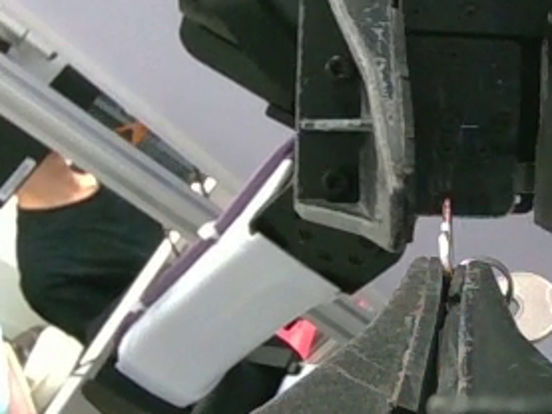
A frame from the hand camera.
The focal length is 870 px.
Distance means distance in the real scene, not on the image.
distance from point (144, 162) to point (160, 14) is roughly 12.9 centimetres
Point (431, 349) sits 10.3 centimetres from the camera.
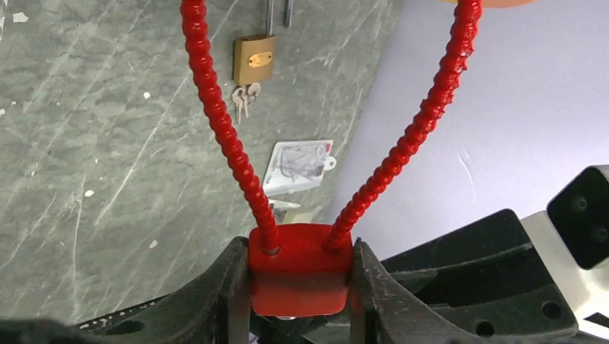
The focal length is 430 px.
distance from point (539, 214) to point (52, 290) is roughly 37.8 centimetres
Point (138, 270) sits 44.8 centimetres from the camera.
